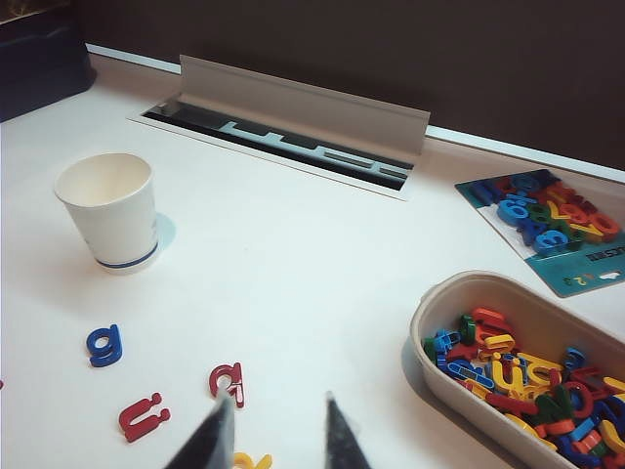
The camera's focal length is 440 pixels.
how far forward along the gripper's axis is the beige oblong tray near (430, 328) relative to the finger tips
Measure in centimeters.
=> 18.1 cm.
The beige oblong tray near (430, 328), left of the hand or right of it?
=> Right.
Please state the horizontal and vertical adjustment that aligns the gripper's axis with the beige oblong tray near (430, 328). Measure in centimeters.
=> 8.7 cm to the right, 14.8 cm down.
